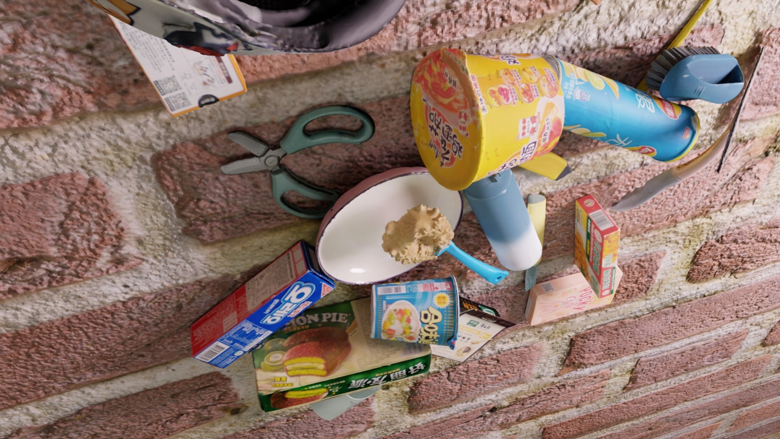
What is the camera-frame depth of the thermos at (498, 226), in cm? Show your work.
Opposite edges: (485, 177), (526, 269)
Physical span across the line of sight ~ 12.7 cm
Apparent span = sqrt((526 - 485)**2 + (269 - 177)**2) = 101 px
Focal length ~ 560 px
Depth = focal length * physical span / apparent span = 560 * 12.7 / 101 = 70.4 cm
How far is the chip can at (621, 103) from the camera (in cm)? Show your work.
Opposite edges: (547, 61), (698, 117)
Physical span across the line of sight ~ 18.3 cm
Apparent span = sqrt((698 - 547)**2 + (117 - 61)**2) = 161 px
Depth = focal length * physical span / apparent span = 560 * 18.3 / 161 = 63.7 cm
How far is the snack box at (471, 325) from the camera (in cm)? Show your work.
Opposite edges: (490, 307), (456, 360)
Physical span across the line of sight ~ 10.2 cm
Apparent span = sqrt((490 - 456)**2 + (360 - 307)**2) = 63 px
Depth = focal length * physical span / apparent span = 560 * 10.2 / 63 = 90.7 cm
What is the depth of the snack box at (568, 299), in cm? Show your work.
Opposite edges: (526, 306), (620, 279)
Physical span across the line of sight ~ 16.7 cm
Apparent span = sqrt((620 - 526)**2 + (306 - 279)**2) = 98 px
Depth = focal length * physical span / apparent span = 560 * 16.7 / 98 = 95.4 cm
